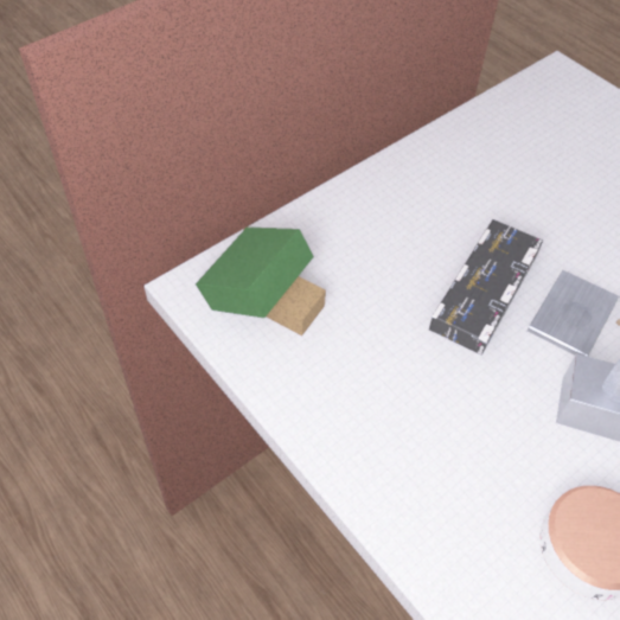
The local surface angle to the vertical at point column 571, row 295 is 89 deg.
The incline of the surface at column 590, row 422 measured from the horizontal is 90 deg.
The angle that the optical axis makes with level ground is 54 deg.
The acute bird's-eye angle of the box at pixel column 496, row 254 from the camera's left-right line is 59 deg.
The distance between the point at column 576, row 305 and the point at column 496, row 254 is 10 cm.
